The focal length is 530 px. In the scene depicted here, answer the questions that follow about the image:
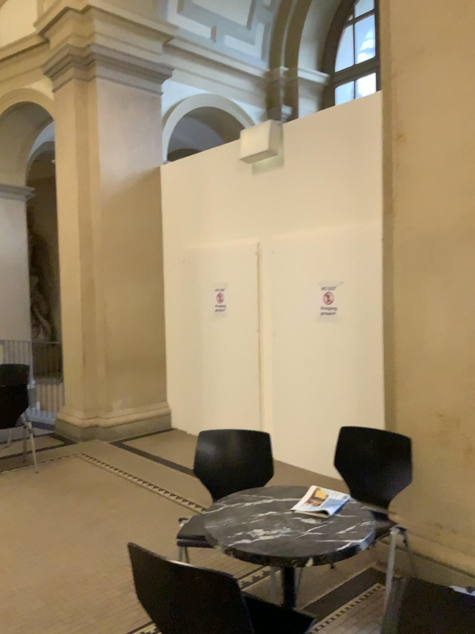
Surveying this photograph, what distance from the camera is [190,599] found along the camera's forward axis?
1521 mm

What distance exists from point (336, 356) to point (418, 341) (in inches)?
63.0

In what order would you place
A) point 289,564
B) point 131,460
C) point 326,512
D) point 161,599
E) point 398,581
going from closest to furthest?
point 161,599 < point 289,564 < point 326,512 < point 398,581 < point 131,460

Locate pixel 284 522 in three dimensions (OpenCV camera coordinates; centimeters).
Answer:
(17, 76, 194)

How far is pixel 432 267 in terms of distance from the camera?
2.79 meters

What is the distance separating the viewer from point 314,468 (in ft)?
15.2

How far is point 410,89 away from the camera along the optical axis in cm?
284

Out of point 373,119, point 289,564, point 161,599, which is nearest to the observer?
point 161,599

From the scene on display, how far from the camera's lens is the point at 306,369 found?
4.69 meters

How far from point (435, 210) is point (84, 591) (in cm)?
273

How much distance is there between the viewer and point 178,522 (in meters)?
3.45

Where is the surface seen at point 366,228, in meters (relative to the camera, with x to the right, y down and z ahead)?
(1.01, -0.69, 4.20)

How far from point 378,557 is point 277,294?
2491 millimetres

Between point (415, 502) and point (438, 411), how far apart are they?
1.79 ft

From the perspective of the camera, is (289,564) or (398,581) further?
(398,581)

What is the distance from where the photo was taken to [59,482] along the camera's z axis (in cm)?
441

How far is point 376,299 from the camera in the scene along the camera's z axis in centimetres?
418

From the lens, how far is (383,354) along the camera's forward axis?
10.1 feet

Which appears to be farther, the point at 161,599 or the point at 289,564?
the point at 289,564

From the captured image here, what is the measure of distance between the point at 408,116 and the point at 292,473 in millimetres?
3007

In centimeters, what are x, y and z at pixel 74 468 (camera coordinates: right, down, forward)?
(-147, 137, 475)

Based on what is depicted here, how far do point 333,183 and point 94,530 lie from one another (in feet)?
10.6
